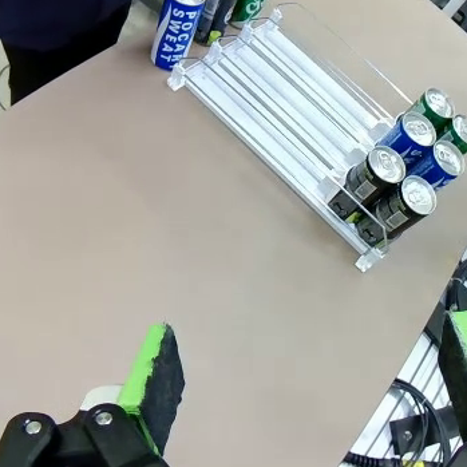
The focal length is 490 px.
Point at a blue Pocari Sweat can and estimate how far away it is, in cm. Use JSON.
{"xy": [410, 138], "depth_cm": 59.0}
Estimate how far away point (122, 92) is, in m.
0.63
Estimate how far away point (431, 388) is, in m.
0.75
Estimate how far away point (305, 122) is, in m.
0.71
